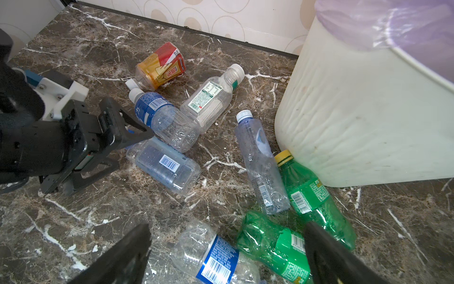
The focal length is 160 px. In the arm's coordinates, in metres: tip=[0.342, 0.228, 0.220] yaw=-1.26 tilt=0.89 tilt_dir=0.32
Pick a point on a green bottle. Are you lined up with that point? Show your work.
Green bottle: at (272, 243)
Going straight down, the gripper lands at: (225, 221)
Offset right in the picture ≈ 0.067 m
Offset up in the picture ≈ -0.026 m
Picture right, in the arm's axes = (cos(yaw), sin(yaw)) = (cos(-1.26), sin(-1.26)) = (0.306, -0.952)
Picture up, in the arm's axes = (-sin(yaw), cos(yaw)) = (0.952, 0.306)
Move = offset right × picture right + offset up × picture up = 0.067 × (0.306, -0.952) + (-0.026) × (0.952, 0.306) = (-0.004, -0.072) m
New position = tip + move = (0.342, 0.228) + (-0.004, -0.072) = (0.338, 0.156) m
Distance to move = √((-0.004)² + (-0.072)²) = 0.072 m
Lined up (within 0.02 m)? 0.072 ≥ 0.02, so no
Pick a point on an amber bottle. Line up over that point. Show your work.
Amber bottle: at (159, 66)
Going straight down, the gripper lands at: (225, 221)
Offset right in the picture ≈ -0.141 m
Offset up in the picture ≈ 0.285 m
Picture right, in the arm's axes = (cos(yaw), sin(yaw)) = (cos(-1.26), sin(-1.26)) = (0.306, -0.952)
Picture up, in the arm's axes = (-sin(yaw), cos(yaw)) = (0.952, 0.306)
Move = offset right × picture right + offset up × picture up = -0.141 × (0.306, -0.952) + 0.285 × (0.952, 0.306) = (0.228, 0.221) m
New position = tip + move = (0.342, 0.228) + (0.228, 0.221) = (0.570, 0.449) m
Distance to move = √(0.228² + 0.221²) = 0.318 m
Lined up before the move (within 0.02 m)? 0.318 ≥ 0.02, so no
